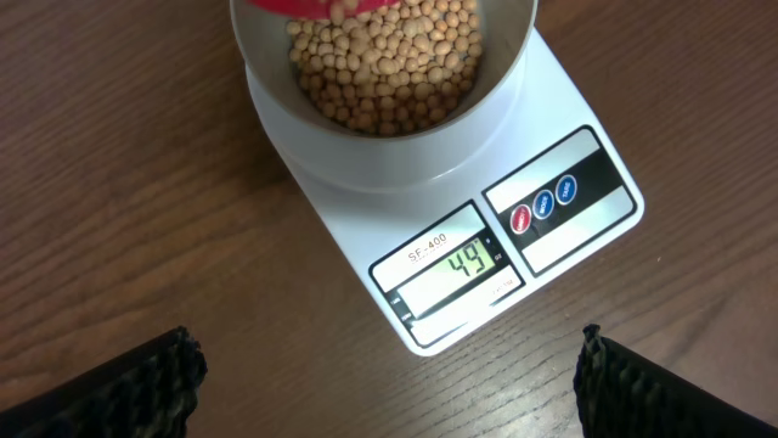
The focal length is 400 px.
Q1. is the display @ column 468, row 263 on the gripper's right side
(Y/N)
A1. Y

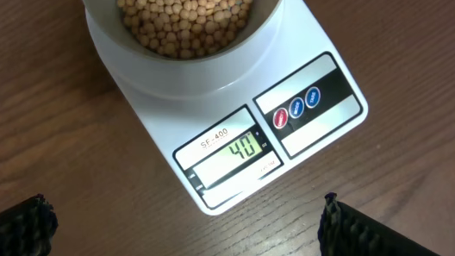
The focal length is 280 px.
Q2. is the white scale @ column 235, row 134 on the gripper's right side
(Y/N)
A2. Y

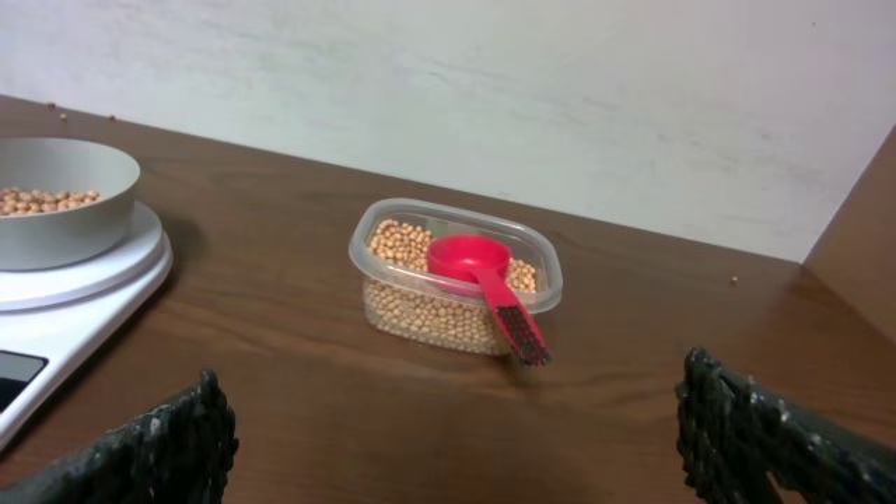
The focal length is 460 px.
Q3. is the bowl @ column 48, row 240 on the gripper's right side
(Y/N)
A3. N

